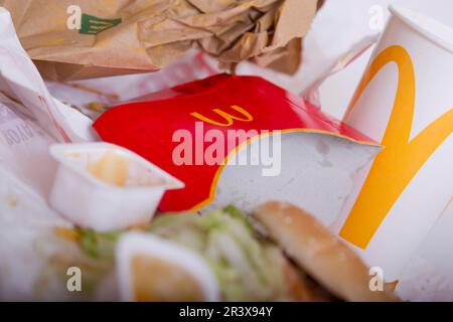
Question: I want to know how far the red french fry carton near <241, 145> is from the red and yellow packaging near <210, 115>.
[a] 2 centimeters
[b] 6 centimeters
[c] 1 centimeter
[d] 3 centimeters
Answer: d

